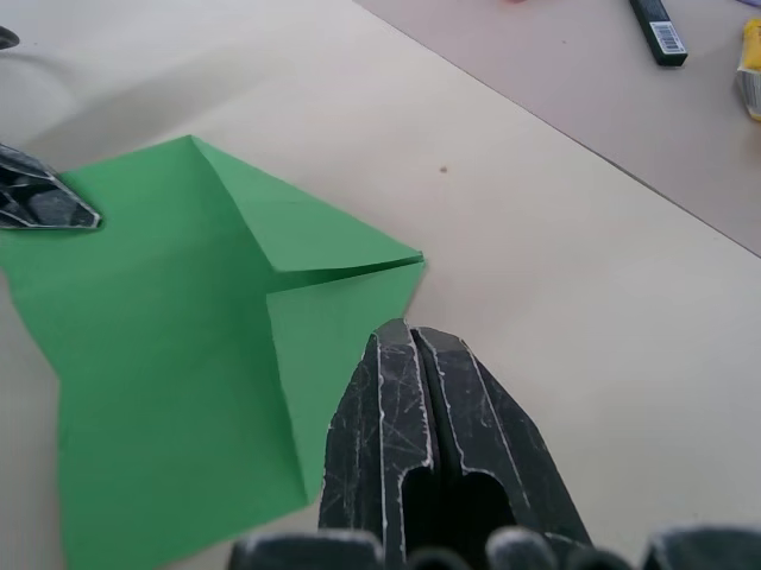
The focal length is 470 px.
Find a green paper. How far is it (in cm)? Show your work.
Position in the image: (202, 325)
Edges: (59, 377), (407, 299)
Apparent size = sqrt((407 - 59)**2 + (377 - 299)**2) = 357 px
Physical size ~ 13.9 cm
Depth = focal length * physical size / apparent size = 470 * 13.9 / 357 = 18.3 cm
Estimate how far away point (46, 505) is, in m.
0.166
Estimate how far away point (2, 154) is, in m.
0.202
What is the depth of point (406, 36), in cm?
28.5
